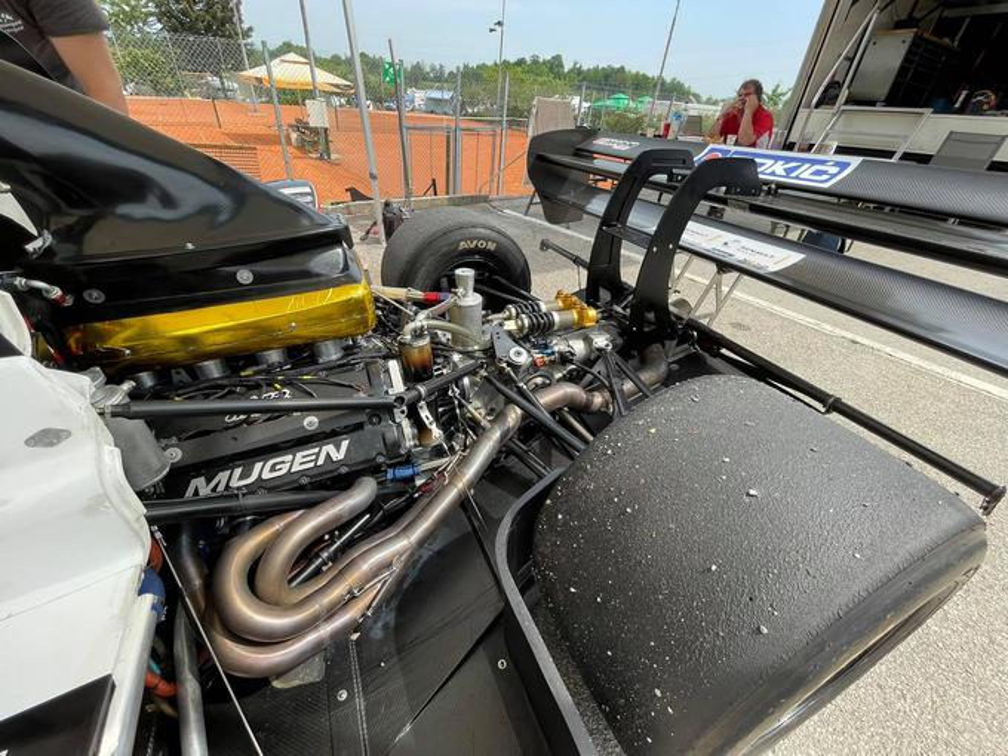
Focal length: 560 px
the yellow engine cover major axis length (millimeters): 515
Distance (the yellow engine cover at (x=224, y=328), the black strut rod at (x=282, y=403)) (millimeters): 202
